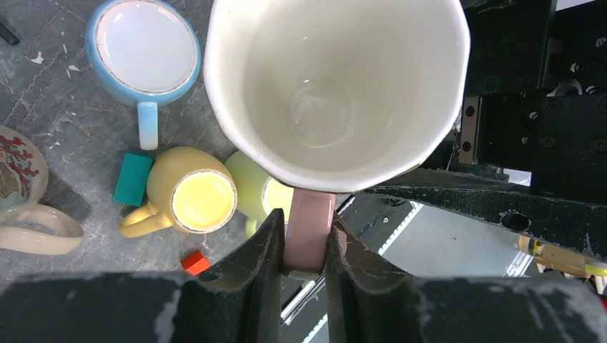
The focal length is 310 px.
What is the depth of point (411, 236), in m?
0.565
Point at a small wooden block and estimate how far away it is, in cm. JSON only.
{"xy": [195, 264], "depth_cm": 34.5}
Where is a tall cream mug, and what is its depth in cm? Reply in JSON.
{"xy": [336, 74], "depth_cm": 14.0}
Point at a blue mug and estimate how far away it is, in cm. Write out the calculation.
Pixel: (142, 44)
Opposite edges: (106, 91), (195, 33)
Span in pixels = √((195 − 106)² + (91 − 33)²) = 106 px
Actual span ≈ 8.5 cm
Distance from the camera = focal length × actual span / span in pixels = 310 × 8.5 / 106 = 24.9 cm
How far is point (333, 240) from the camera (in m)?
0.102
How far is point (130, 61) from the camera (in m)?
0.233
